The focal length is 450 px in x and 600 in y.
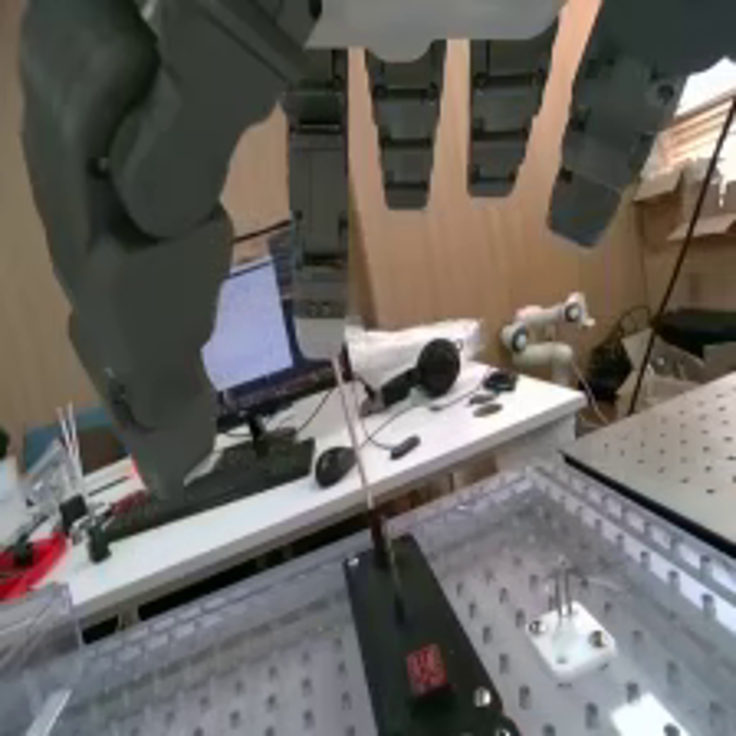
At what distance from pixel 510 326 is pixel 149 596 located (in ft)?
7.453

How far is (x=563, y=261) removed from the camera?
2.804 meters

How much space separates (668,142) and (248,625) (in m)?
3.506

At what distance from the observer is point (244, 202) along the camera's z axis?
2545mm

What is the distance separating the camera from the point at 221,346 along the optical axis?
1.065 m

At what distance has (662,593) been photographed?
0.281m

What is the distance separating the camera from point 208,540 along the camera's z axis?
2.436 ft

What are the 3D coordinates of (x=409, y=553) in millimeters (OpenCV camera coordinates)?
(32, 123, 394)

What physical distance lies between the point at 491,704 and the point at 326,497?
538 millimetres

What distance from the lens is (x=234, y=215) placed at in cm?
254.1

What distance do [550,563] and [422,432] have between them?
0.564 metres

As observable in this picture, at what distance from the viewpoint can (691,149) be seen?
2800 millimetres

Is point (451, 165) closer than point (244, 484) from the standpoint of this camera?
No

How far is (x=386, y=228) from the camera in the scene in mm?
2483

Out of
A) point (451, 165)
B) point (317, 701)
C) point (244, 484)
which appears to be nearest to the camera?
point (317, 701)

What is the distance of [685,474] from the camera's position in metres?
0.388

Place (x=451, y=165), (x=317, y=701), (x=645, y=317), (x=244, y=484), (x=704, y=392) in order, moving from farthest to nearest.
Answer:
(x=645, y=317) > (x=451, y=165) > (x=244, y=484) > (x=704, y=392) > (x=317, y=701)

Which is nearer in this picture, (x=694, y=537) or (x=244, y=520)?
(x=694, y=537)

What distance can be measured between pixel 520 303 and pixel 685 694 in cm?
264.7

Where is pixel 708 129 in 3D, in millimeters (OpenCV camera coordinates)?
(2016, -1073, 2685)

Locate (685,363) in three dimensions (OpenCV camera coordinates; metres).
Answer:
(1.518, -0.012, 2.170)

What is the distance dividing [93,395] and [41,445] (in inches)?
11.69
